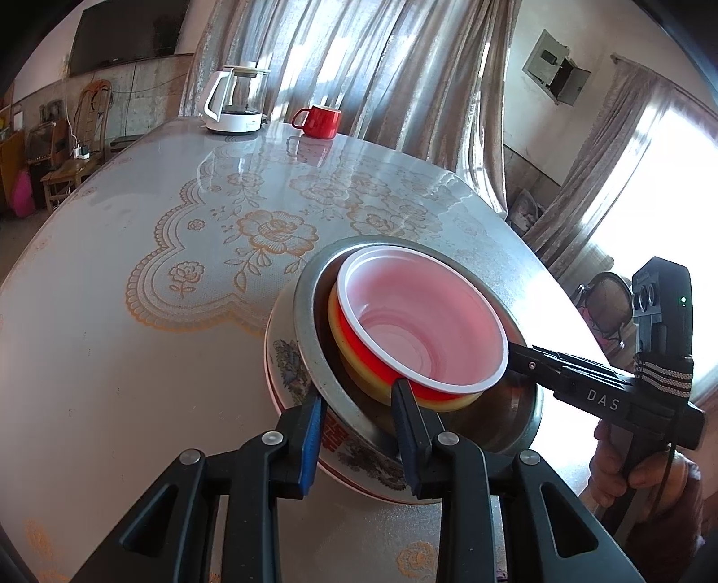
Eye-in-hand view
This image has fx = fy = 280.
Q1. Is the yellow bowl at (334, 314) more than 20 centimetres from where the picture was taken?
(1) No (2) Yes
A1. (1)

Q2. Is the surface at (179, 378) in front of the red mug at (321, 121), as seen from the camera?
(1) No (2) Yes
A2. (2)

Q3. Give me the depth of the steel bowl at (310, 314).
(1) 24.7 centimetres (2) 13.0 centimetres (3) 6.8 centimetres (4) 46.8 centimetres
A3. (2)

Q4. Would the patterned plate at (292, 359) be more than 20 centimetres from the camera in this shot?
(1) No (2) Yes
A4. (1)

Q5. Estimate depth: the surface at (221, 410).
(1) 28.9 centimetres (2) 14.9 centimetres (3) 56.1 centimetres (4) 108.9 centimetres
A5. (2)

